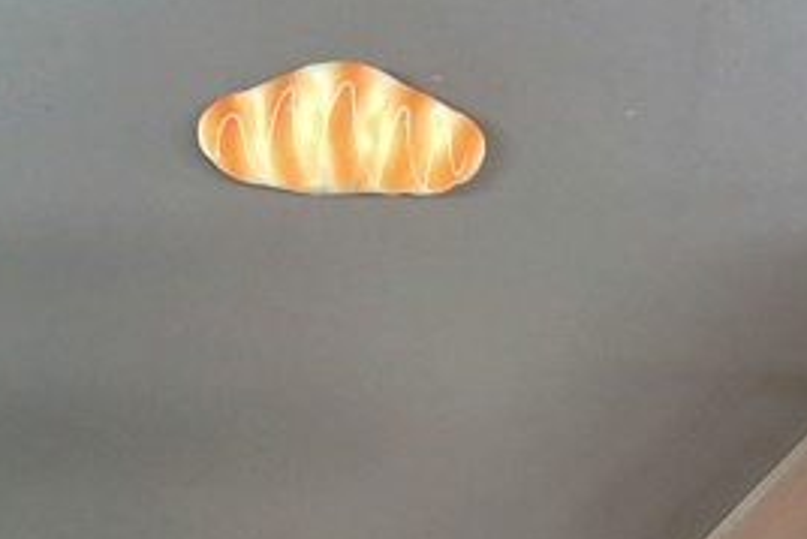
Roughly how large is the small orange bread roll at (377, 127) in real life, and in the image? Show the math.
Actual span ≈ 13.7 cm
Opposite edges: (200, 122), (480, 131)
Apparent span = sqrt((480 - 200)^2 + (131 - 122)^2) = 280 px
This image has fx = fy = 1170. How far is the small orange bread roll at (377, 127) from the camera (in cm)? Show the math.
Distance = focal length * actual span / apparent span = 1170 * 13.7 / 280 = 57.2 cm
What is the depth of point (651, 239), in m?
0.592
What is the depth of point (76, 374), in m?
0.604
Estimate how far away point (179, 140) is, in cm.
58.2
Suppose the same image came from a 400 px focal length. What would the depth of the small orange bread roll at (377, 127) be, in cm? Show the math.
Distance = focal length * actual span / apparent span = 400 * 13.7 / 280 = 19.6 cm
